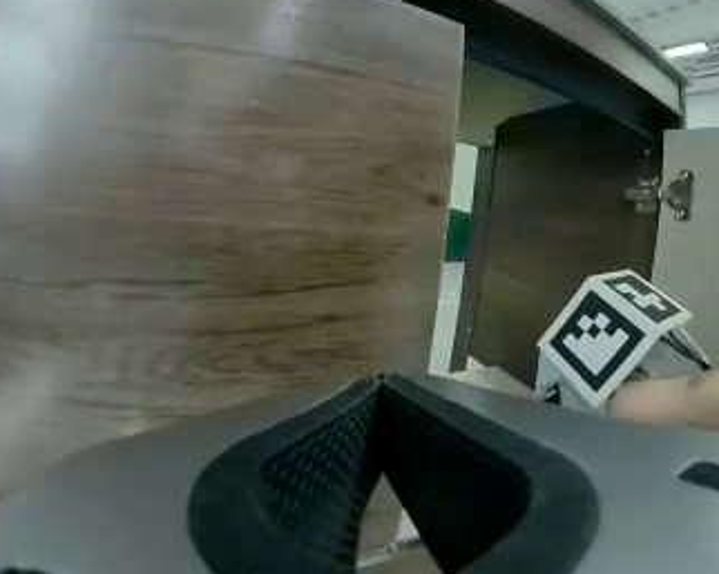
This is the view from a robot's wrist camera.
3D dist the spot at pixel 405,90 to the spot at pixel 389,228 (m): 0.086
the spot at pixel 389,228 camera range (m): 0.200
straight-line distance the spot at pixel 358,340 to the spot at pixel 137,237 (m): 0.139
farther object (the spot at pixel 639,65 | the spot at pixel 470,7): spot at pixel 639,65
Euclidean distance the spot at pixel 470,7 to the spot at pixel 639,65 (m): 0.234
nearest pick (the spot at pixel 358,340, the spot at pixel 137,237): spot at pixel 137,237
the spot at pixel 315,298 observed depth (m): 0.196
